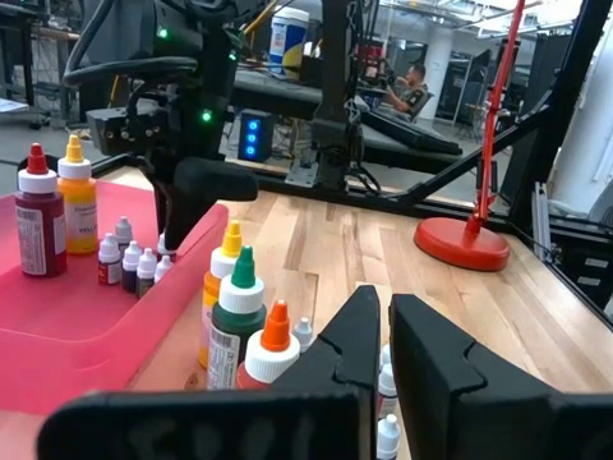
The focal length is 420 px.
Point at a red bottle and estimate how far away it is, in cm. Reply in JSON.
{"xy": [38, 199], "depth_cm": 36.7}
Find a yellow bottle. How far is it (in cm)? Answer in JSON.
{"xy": [75, 183], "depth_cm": 40.8}
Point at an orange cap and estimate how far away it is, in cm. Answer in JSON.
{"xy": [275, 340], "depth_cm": 21.2}
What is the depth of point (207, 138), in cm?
34.9
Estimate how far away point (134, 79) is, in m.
0.320
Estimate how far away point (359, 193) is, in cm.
74.7
